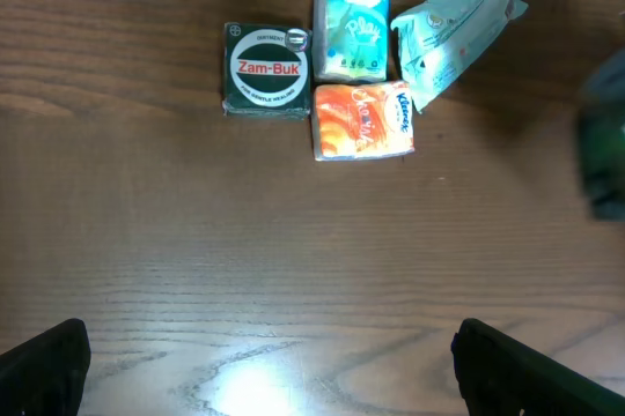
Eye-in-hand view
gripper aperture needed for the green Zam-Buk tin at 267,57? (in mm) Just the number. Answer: 62
